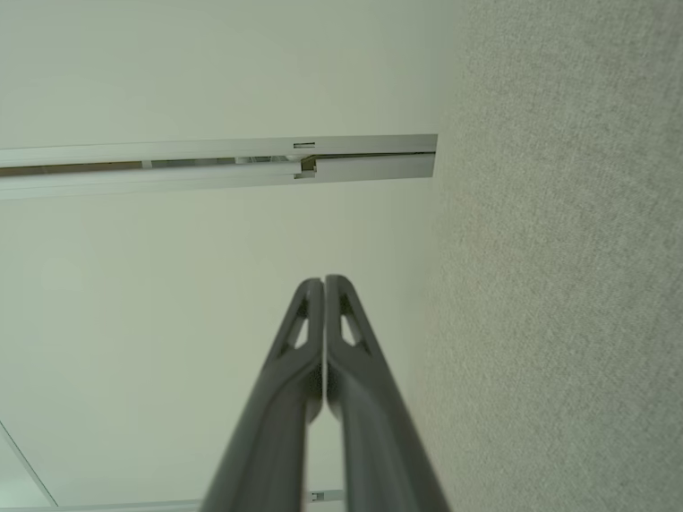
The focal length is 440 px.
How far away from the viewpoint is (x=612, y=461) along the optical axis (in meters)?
0.19

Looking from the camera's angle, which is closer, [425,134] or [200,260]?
[425,134]

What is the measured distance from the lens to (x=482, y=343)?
0.31 meters

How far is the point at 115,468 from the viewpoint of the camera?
108.4 centimetres

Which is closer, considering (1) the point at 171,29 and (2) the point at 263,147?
(1) the point at 171,29

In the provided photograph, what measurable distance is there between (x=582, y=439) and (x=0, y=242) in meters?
0.87

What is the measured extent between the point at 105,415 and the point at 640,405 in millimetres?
1079

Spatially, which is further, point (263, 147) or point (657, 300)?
point (263, 147)

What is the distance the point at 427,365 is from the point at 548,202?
0.26 m

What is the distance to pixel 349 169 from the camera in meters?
0.75

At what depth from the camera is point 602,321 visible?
0.638ft

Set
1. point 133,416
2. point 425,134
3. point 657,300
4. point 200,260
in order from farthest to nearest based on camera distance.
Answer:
1. point 133,416
2. point 200,260
3. point 425,134
4. point 657,300

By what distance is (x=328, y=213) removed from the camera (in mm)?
786

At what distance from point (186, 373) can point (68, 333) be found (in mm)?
252

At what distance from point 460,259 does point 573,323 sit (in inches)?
5.36

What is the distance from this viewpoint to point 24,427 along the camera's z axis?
0.96m

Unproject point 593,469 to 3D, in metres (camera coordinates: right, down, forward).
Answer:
(0.113, 0.096, 0.204)

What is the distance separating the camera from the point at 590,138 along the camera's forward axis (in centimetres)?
19.8

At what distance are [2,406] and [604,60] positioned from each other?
1208 mm

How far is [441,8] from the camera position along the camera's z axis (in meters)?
0.63

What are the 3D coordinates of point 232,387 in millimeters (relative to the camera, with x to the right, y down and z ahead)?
(-246, 297, 985)

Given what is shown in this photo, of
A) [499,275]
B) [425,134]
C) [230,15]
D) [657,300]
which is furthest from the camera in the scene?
[425,134]

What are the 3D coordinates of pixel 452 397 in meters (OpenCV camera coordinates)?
(0.092, 0.118, 0.374)
